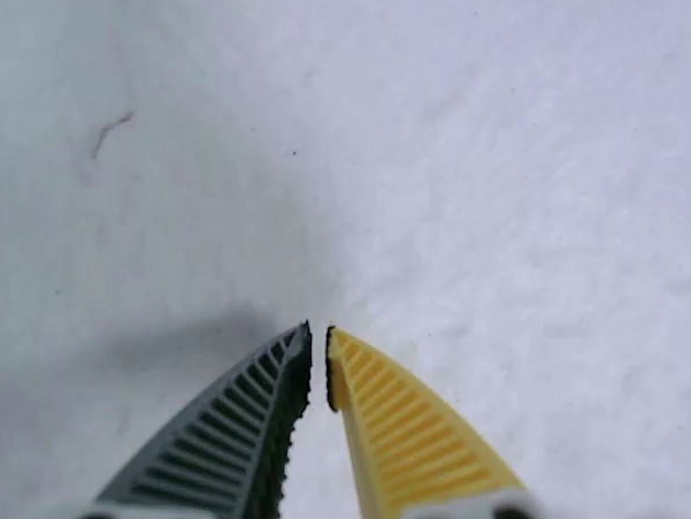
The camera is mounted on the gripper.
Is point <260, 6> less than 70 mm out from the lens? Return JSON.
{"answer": false}

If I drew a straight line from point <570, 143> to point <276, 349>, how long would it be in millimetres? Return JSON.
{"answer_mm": 112}

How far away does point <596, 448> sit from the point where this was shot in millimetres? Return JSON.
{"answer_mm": 149}

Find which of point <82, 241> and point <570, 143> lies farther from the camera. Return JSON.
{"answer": "point <570, 143>"}

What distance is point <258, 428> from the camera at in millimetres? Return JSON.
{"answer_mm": 95}

